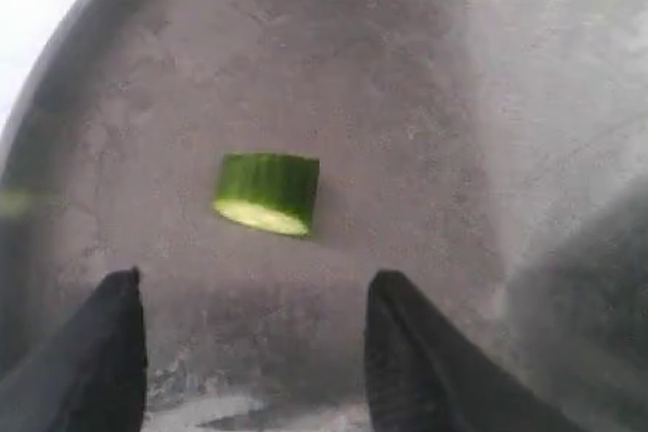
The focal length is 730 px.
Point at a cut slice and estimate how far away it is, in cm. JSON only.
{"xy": [266, 192], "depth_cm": 14.8}
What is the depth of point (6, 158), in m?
0.173
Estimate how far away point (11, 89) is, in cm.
19.3
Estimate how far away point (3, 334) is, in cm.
16.9
